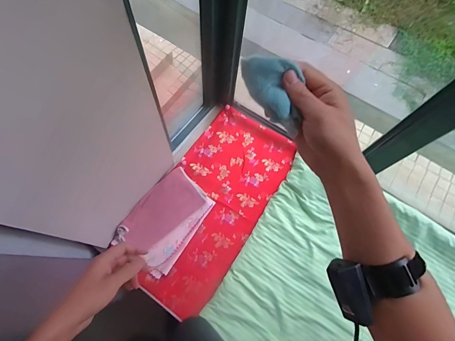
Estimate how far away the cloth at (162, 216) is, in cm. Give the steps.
Edge pixels: (206, 195), (149, 272)
True size ≈ 36.7 cm
Size in pixels = √((206 - 149)² + (272 - 195)²) = 96 px
Focal length ≈ 290 px
Depth = focal length · true size / size in pixels = 290 · 36.7 / 96 = 110.9 cm
